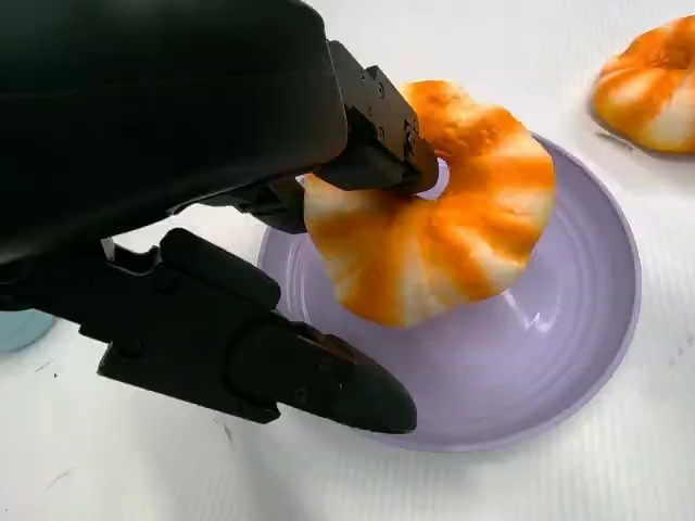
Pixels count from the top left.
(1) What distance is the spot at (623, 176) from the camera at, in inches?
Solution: ~10.2 inches
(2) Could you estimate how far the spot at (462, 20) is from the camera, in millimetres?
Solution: ~350 millimetres
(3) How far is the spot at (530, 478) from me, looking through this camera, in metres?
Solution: ~0.200 metres
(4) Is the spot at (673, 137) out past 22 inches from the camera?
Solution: no
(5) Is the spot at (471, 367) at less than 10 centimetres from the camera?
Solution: no
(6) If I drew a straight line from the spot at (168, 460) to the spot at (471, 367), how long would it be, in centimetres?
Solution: ~17.3 centimetres
